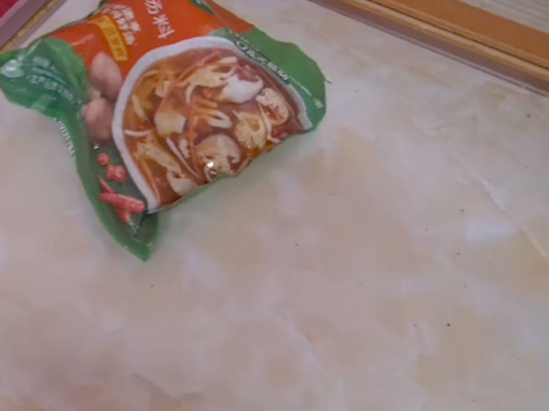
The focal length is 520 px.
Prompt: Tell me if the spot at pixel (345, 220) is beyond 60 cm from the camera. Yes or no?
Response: no

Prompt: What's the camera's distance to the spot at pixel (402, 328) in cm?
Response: approximately 24.0 cm

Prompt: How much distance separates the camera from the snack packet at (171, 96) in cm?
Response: approximately 24.4 cm

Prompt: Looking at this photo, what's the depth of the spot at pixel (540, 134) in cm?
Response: approximately 31.6 cm

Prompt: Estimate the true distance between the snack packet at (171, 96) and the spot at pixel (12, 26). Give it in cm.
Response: approximately 16.3 cm

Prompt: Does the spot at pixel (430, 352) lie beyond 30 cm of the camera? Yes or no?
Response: no

